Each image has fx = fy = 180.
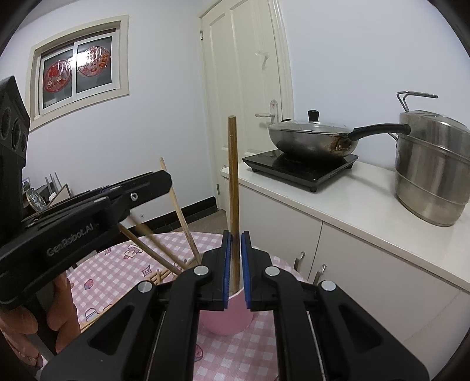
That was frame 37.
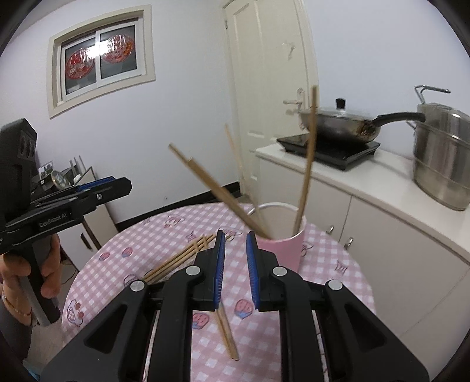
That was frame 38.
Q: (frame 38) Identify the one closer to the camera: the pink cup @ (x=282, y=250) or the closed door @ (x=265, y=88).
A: The pink cup.
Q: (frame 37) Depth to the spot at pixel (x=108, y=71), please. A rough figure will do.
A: ~101 cm.
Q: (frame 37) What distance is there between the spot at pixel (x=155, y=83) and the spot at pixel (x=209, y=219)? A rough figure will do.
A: ~135 cm.
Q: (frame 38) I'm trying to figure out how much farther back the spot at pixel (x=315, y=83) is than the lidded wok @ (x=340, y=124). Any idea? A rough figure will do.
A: ~34 cm.
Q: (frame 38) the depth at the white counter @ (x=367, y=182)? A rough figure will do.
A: ~36 cm.
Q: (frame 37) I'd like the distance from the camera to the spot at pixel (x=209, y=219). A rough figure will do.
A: ~175 cm.
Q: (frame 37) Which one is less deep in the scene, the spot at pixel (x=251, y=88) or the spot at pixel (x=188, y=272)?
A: The spot at pixel (x=188, y=272).
